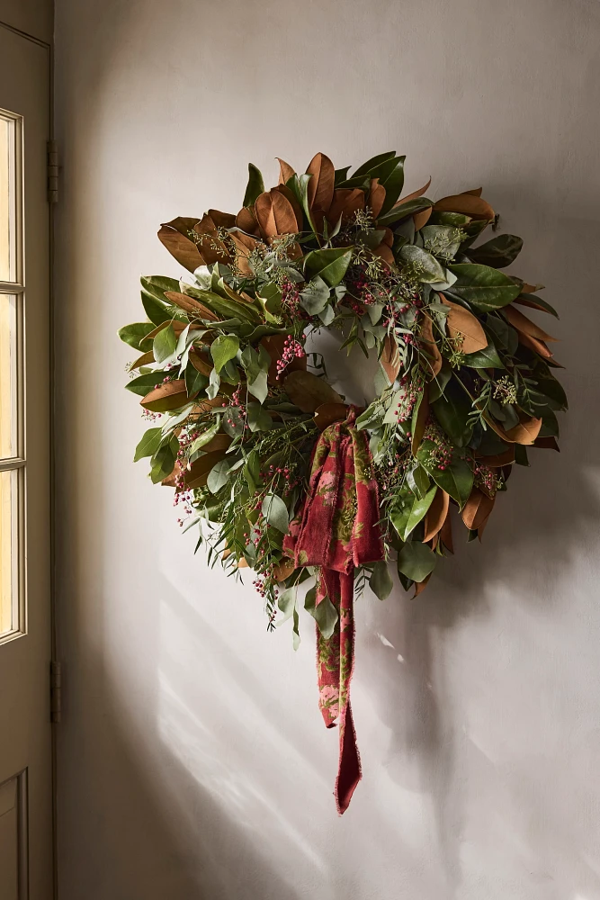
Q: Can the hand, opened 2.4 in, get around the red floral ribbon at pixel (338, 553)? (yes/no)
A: No
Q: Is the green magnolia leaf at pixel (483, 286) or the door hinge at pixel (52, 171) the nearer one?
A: The green magnolia leaf is nearer.
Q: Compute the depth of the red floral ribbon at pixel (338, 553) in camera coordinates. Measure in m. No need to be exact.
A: It's roughly 1.29 m from the lens.
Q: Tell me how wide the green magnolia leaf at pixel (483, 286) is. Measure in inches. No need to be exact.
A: I'd say 2 in.
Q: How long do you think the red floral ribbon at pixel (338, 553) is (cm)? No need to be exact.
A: About 52 cm, I think.
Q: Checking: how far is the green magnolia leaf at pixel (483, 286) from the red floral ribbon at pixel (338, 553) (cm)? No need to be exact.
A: 38 cm or so.
